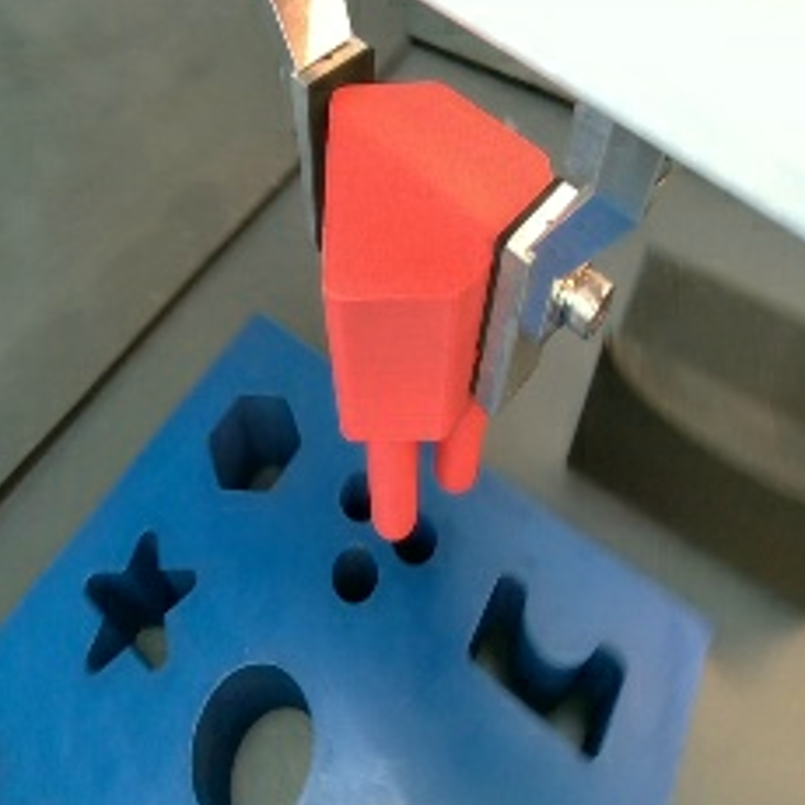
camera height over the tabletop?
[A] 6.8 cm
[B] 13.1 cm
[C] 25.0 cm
[C]
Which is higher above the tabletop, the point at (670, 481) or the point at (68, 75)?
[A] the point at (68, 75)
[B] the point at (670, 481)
[A]
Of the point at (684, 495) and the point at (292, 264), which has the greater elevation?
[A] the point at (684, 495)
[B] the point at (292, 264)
[A]
